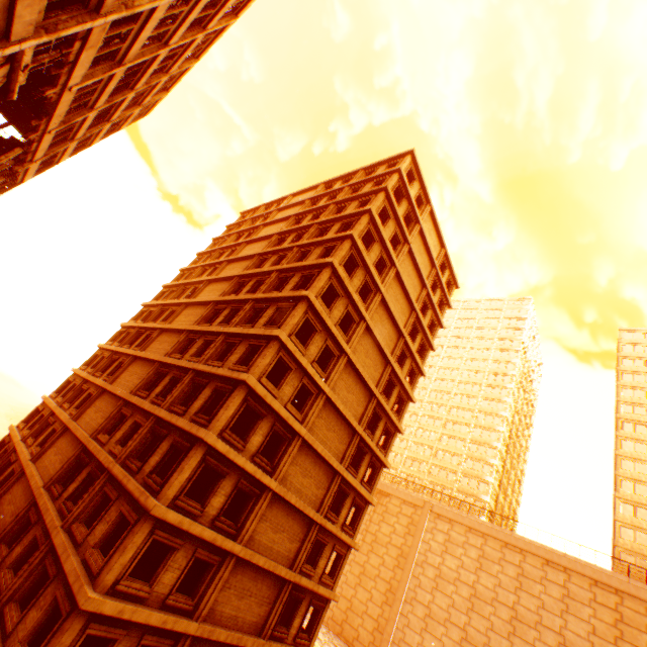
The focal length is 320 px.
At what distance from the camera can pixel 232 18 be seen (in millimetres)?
19547

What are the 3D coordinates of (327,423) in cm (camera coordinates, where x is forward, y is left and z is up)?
(2044, -22, -629)

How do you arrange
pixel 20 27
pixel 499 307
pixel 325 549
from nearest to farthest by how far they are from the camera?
pixel 20 27
pixel 325 549
pixel 499 307

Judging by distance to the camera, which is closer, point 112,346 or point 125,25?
point 125,25

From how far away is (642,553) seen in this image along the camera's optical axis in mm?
38312

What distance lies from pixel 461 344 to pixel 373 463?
5543cm

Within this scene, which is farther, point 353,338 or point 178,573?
point 353,338

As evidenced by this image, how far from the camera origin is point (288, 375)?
17.9 meters

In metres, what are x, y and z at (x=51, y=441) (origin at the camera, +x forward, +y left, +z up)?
(21.98, 18.51, -8.00)

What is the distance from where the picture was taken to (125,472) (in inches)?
586

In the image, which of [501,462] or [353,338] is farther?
[501,462]

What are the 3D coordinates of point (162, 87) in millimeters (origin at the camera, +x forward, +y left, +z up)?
(24562, 12243, 17923)

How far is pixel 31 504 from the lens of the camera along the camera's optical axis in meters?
17.4

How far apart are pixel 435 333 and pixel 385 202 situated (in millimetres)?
14113

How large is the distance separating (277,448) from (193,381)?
19.9 feet

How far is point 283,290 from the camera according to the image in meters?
21.3

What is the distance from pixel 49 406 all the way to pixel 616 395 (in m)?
76.9

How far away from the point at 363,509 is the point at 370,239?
19.9m

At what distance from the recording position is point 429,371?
71.9m

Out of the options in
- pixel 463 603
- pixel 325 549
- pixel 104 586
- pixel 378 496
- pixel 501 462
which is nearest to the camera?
pixel 104 586

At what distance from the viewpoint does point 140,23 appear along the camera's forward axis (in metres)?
13.0

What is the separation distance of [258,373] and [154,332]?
16.1 metres

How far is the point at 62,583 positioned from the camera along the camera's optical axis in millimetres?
12297
